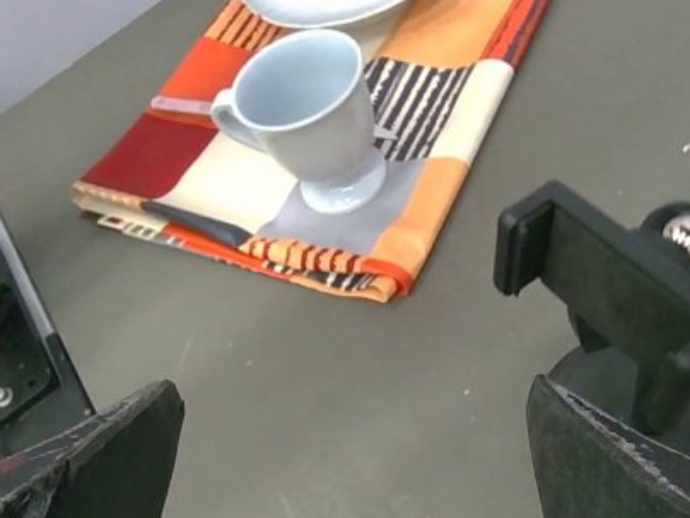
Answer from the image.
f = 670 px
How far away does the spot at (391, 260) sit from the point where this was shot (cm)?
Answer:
41.6
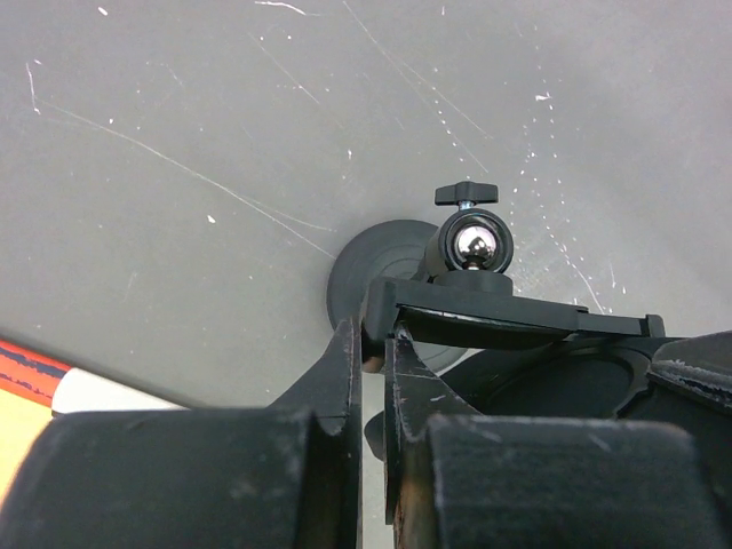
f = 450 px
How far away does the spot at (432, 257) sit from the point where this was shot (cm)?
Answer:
15.8
